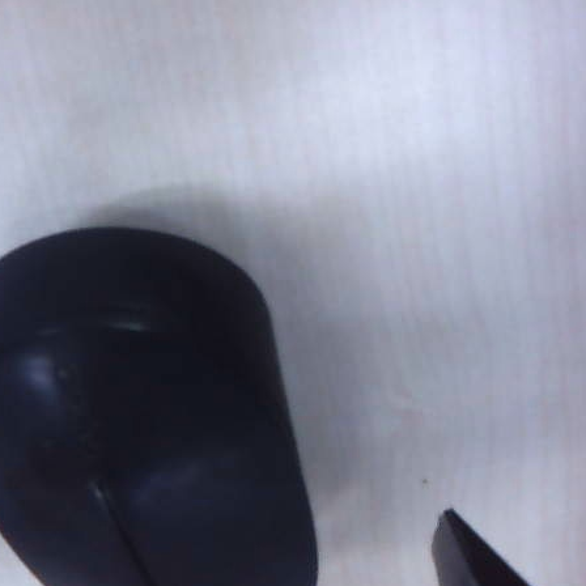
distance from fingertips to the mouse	2 cm
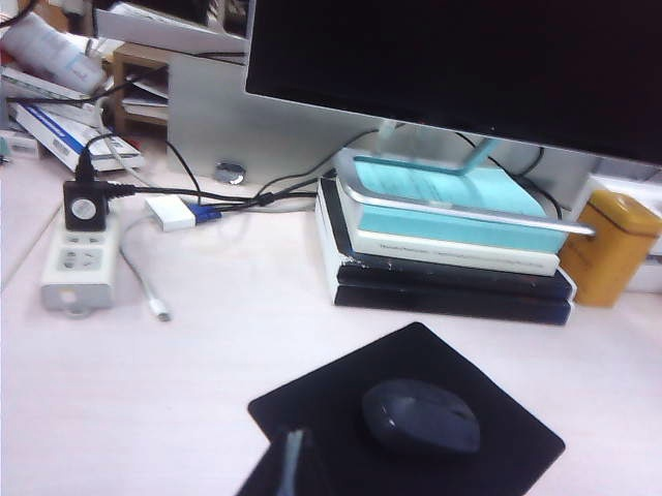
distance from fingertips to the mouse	29 cm
